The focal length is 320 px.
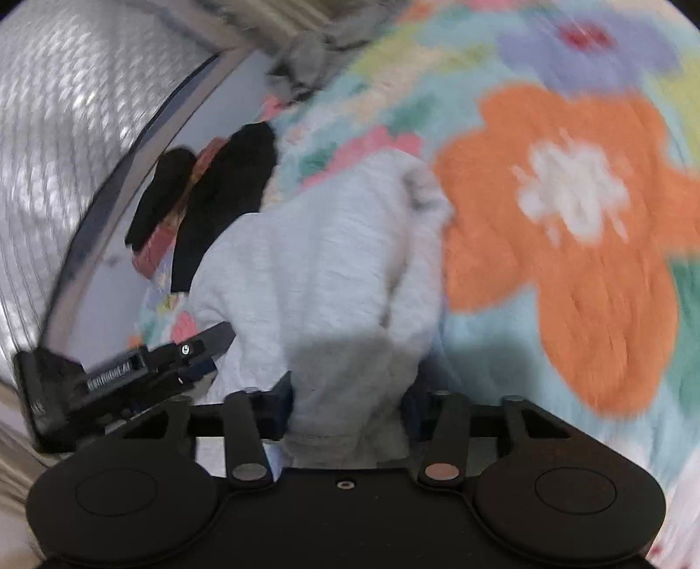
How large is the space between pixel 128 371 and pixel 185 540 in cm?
16.8

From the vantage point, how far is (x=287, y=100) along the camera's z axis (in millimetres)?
555

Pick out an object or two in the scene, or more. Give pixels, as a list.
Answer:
- quilted silver wall (66,131)

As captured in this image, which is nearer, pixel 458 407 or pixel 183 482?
pixel 183 482

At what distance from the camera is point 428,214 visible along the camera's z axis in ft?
0.49

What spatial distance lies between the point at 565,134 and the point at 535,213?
5.4 centimetres

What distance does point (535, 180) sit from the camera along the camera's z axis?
0.421 ft

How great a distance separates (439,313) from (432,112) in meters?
0.17

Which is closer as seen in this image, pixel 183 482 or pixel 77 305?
pixel 183 482

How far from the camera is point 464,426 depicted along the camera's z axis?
0.240ft

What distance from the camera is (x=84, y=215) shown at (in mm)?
759

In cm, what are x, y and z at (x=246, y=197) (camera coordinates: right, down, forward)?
(-11.7, -12.8, 36.4)

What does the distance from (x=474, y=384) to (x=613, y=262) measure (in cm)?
7.5

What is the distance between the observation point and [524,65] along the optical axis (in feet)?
0.51

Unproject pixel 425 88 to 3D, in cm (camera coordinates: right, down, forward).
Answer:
(7.0, -18.5, 22.8)

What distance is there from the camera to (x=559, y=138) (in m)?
0.12

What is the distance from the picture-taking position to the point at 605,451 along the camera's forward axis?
50 millimetres

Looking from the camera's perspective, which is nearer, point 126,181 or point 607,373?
point 607,373
